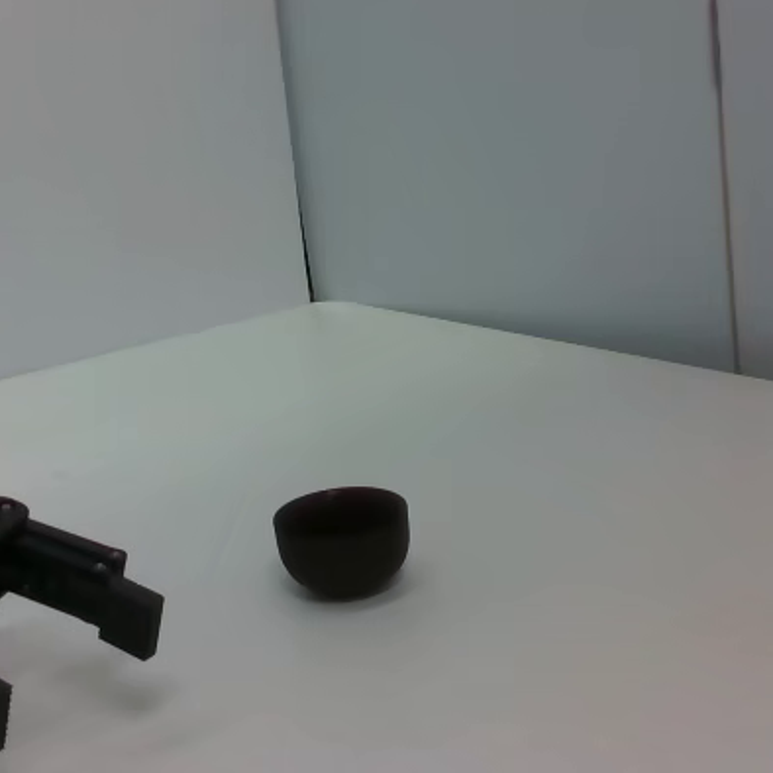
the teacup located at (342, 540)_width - 4.9 centimetres
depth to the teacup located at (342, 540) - 42.7 centimetres
